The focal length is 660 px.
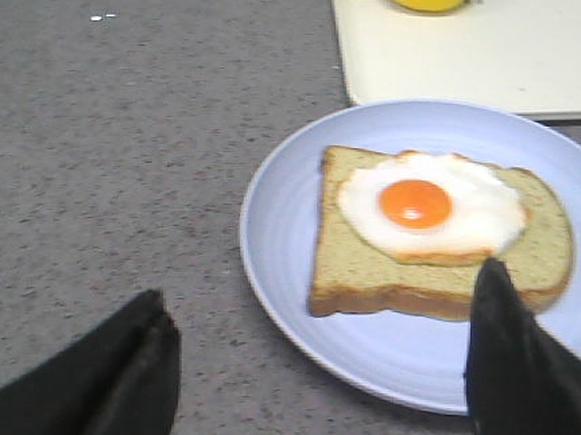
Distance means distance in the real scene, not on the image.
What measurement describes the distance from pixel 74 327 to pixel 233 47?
279 mm

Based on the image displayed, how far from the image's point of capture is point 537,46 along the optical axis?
0.538 meters

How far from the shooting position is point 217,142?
17.75 inches

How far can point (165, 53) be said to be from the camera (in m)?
0.529

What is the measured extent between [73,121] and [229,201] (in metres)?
0.137

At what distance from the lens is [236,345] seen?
1.107 feet

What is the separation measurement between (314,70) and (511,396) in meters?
0.439

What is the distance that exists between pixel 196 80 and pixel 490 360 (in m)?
0.430

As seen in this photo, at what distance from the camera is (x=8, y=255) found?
0.380 m

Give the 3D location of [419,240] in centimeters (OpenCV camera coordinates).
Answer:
(6.8, 1.2, 34.3)

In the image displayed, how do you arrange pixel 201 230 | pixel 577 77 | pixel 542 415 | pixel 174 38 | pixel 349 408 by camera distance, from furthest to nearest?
pixel 174 38, pixel 577 77, pixel 201 230, pixel 349 408, pixel 542 415

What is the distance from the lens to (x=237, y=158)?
439mm

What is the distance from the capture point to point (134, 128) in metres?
0.461

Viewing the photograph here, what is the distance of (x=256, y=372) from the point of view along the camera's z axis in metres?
0.327

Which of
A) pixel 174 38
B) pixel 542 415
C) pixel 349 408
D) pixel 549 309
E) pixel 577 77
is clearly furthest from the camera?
pixel 174 38

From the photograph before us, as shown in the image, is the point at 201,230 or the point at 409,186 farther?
the point at 201,230

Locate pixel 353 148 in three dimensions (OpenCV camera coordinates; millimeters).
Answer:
(39, -43, 405)

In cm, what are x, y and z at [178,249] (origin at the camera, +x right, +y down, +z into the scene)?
(-6.3, 1.8, 38.3)

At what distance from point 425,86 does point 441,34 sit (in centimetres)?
8.3

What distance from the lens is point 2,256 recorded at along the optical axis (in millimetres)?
380

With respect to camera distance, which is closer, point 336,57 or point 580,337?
point 580,337

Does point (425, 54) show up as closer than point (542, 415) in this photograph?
No

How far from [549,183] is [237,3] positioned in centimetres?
32.7
